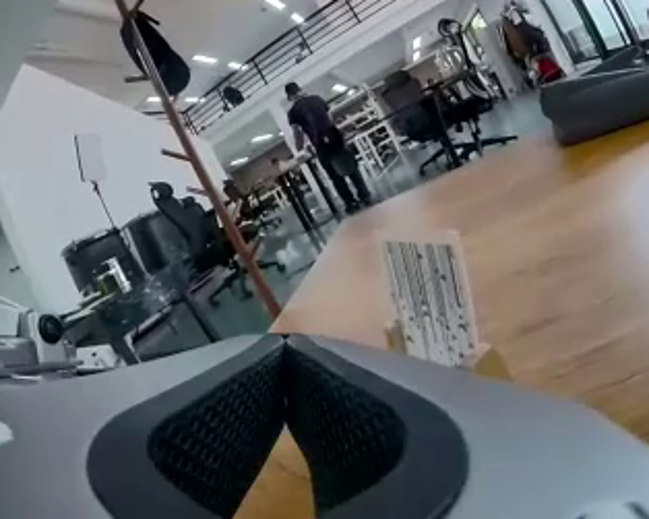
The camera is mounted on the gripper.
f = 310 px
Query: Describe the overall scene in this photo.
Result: The view is tilted and shows a bright, open office or workshop with a wooden tabletop near the camera. A person in dark clothes stands at a table further back, with black office chairs around the room. A railing runs along an upper level, and a gripper with dark textured fingers fills the bottom of the view.
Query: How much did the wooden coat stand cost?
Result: The photo can't tell me its price.
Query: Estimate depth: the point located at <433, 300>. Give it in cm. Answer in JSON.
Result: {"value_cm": 23.1}
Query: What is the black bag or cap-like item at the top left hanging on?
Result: It is hanging on a wooden coat stand.
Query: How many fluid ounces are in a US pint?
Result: There are 16 US fluid ounces in a US pint.
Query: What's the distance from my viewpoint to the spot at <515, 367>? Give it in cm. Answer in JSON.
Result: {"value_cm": 25.2}
